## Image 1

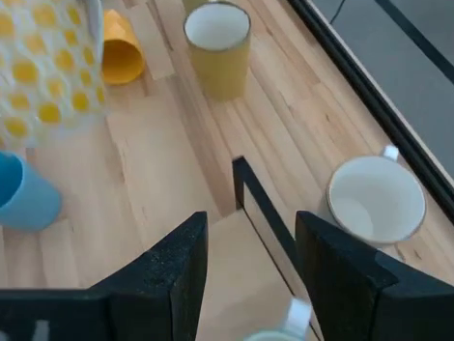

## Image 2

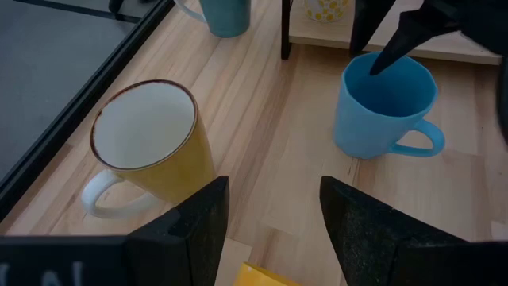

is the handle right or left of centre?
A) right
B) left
B) left
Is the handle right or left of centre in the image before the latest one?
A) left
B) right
B) right
